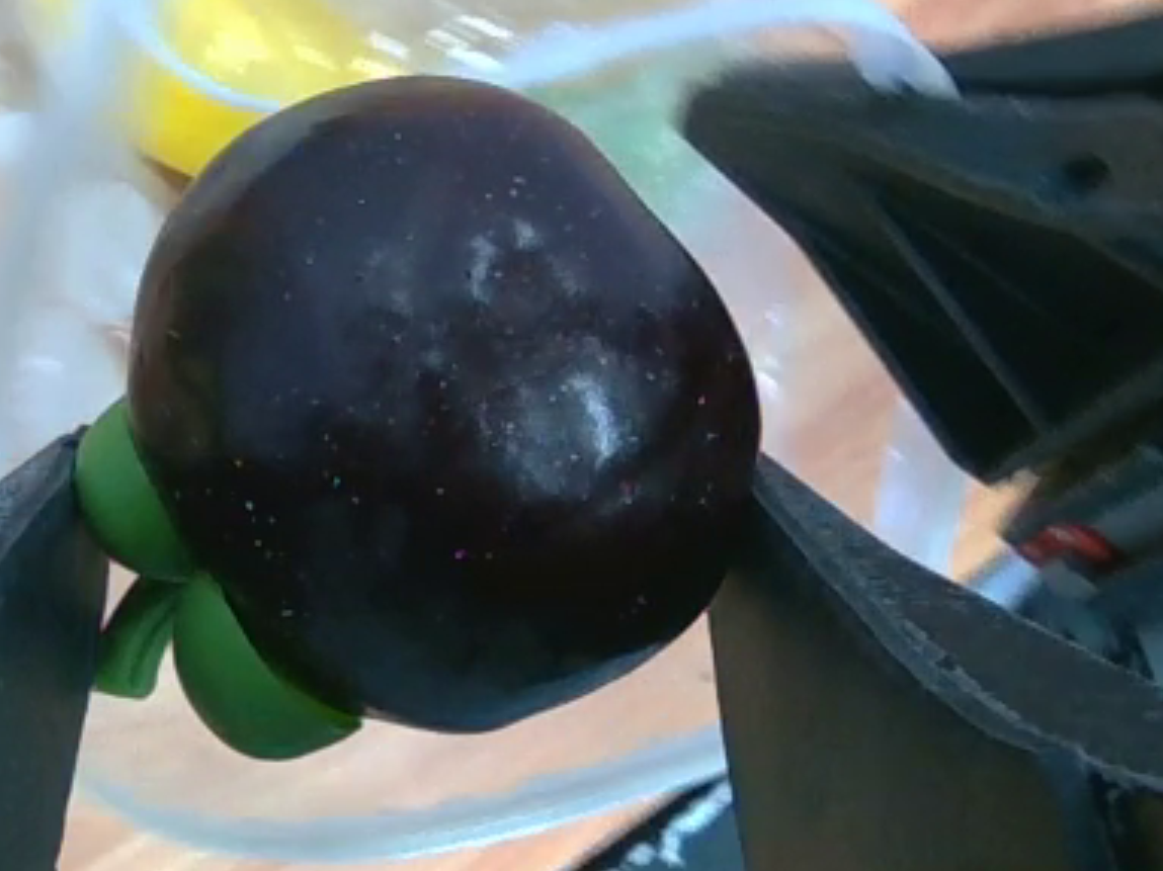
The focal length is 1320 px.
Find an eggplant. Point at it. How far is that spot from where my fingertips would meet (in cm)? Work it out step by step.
Where the fingertips would meet: at (412, 473), depth ≈ 14.9 cm
Eggplant: at (432, 420), depth ≈ 10.8 cm
Ahead = object depth − fingertip depth = 10.8 − 14.9 = -4.1 cm
Right of the fingertips ≈ 0.2 cm
Down from the fingertips ≈ -0.9 cm
Distance = √(ahead² + right² + down²) = √((-4.1)² + 0.2² + (-0.9)²) = 4.2 cm
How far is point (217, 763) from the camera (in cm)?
29.5
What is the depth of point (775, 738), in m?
0.116
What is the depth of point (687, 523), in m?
0.116
